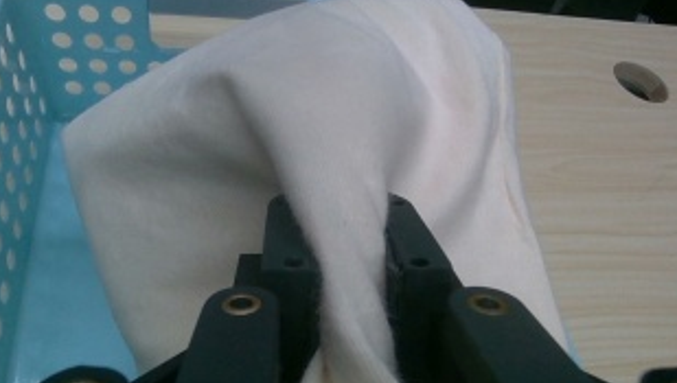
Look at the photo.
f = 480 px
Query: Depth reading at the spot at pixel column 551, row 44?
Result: 436 millimetres from the camera.
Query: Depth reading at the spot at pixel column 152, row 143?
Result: 139 millimetres from the camera.
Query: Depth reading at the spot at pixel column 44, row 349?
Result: 193 millimetres from the camera.
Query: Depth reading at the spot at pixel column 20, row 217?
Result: 203 millimetres from the camera.
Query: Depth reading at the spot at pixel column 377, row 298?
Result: 83 millimetres from the camera.
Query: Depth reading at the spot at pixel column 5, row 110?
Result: 192 millimetres from the camera.
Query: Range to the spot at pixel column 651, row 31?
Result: Roughly 495 millimetres.
